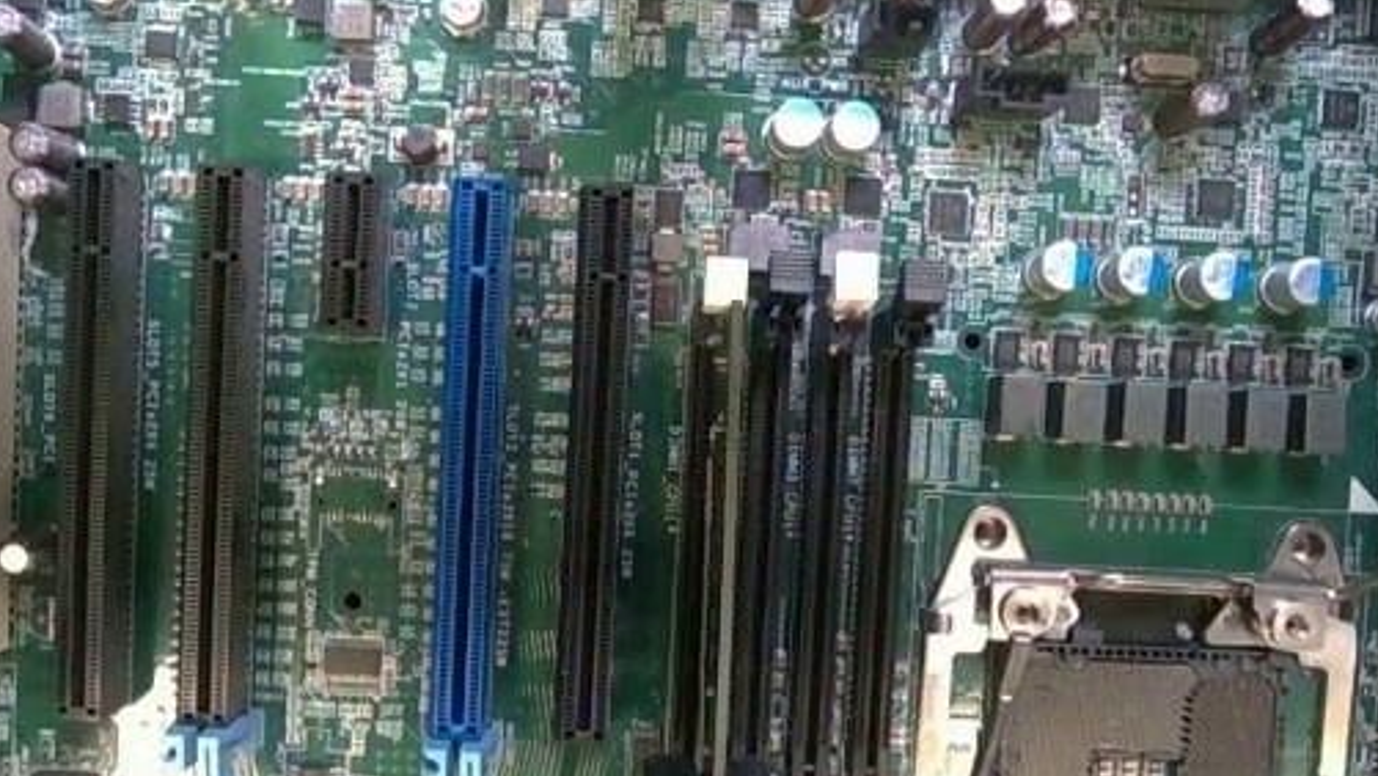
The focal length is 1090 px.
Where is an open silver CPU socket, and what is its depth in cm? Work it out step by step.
Pixel: (1140, 766)
Edges: (914, 716), (1352, 755)
Size in the image = sqrt((1352 - 914)^2 + (755 - 716)^2) = 440 px
Actual size ≈ 7.9 cm
Depth = focal length * actual size / size in the image = 1090 * 7.9 / 440 = 19.6 cm
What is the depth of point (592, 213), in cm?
17.1
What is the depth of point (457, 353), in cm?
17.3
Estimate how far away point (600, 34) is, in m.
0.179
